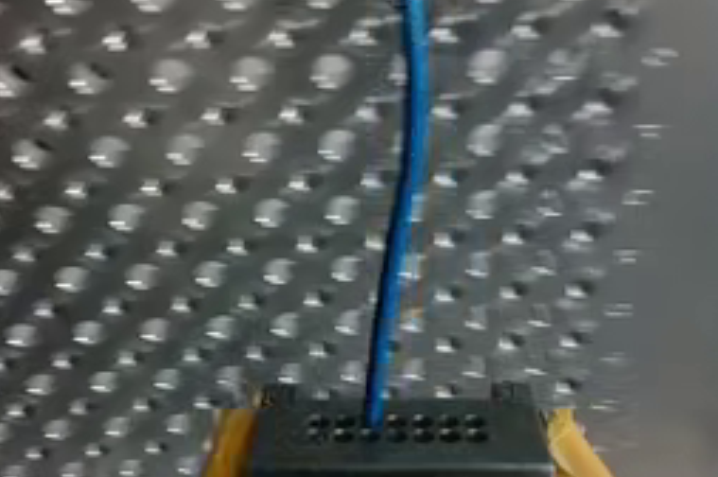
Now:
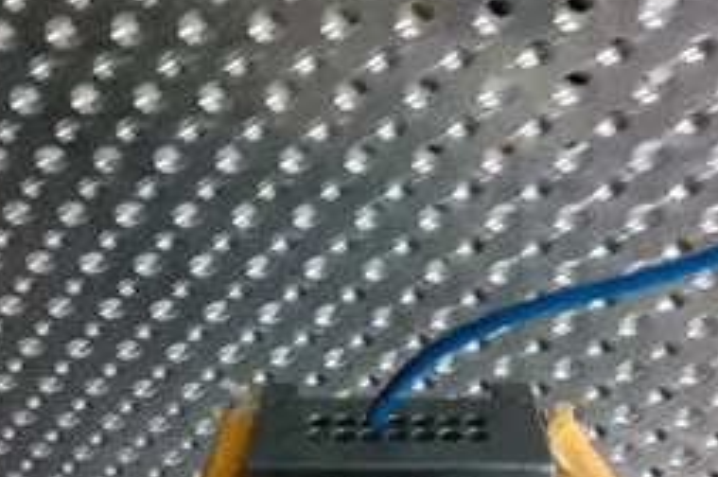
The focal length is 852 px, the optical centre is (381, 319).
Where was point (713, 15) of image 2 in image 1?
out of view
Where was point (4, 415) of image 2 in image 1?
out of view
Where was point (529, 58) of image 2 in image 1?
out of view
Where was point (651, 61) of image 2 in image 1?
out of view
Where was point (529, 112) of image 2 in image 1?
out of view
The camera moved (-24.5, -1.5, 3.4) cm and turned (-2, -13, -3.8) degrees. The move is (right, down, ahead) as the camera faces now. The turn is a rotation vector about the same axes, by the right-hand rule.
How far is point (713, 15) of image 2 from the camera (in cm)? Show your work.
Match in image 1: out of view, so can't triangulate
Depth by eye ~ 20.8 cm
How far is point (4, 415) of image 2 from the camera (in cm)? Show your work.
Match in image 1: out of view, so can't triangulate
Depth by eye ~ 35.7 cm
